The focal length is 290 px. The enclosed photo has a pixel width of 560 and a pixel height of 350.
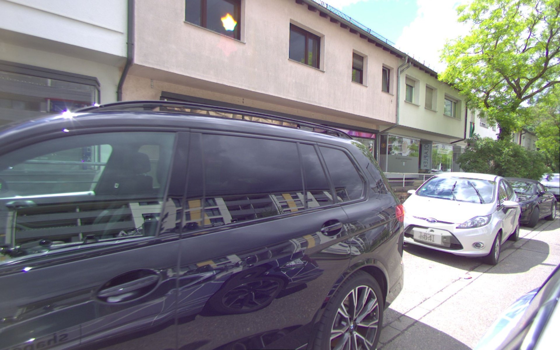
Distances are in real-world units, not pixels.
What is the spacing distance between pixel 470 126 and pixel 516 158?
28.1ft

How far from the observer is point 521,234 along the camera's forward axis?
7013 millimetres

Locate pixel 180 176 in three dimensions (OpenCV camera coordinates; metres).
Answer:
(-0.46, 0.02, 1.38)

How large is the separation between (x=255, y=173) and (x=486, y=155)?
16521 mm

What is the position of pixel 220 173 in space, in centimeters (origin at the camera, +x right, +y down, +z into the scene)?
(-28, 1, 147)

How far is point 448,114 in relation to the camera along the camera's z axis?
18.4 m

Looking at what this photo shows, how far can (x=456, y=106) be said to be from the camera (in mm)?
20345

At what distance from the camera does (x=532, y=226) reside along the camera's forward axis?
812 cm

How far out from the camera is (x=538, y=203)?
8.53 metres

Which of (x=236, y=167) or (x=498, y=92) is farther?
(x=498, y=92)

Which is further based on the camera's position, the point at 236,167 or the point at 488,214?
the point at 488,214

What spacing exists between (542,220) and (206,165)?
11719 millimetres

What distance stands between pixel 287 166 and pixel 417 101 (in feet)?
53.1

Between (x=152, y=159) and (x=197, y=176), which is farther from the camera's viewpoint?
(x=152, y=159)

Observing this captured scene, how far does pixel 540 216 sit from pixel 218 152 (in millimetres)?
10754

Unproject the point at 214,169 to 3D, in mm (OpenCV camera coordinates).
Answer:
(-315, -14, 1474)

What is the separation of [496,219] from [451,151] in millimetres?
18366

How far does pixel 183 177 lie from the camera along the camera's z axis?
1.40m

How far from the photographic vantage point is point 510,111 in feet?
47.3

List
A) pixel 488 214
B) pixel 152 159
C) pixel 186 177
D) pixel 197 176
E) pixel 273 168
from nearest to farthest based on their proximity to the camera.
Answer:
pixel 186 177, pixel 197 176, pixel 273 168, pixel 152 159, pixel 488 214

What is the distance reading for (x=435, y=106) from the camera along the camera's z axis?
56.9ft

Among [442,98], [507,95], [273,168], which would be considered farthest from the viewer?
[442,98]

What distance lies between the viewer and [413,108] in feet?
49.7
